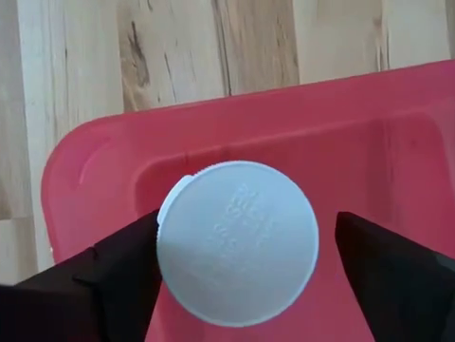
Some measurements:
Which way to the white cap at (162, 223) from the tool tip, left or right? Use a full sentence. With the gripper as reference, the white cap at (162, 223) sits to the left.
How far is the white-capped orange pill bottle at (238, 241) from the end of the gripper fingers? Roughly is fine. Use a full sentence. From the fingertips, the distance to the white-capped orange pill bottle at (238, 241) comes to 1 in.
